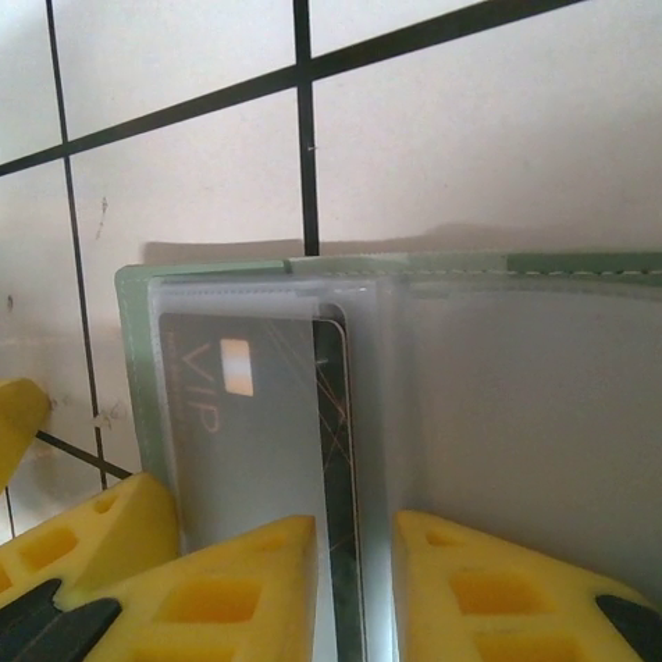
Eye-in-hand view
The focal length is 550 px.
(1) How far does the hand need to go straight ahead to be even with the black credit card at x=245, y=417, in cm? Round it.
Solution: roughly 3 cm
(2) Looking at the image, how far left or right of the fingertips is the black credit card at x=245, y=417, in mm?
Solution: left: 23 mm
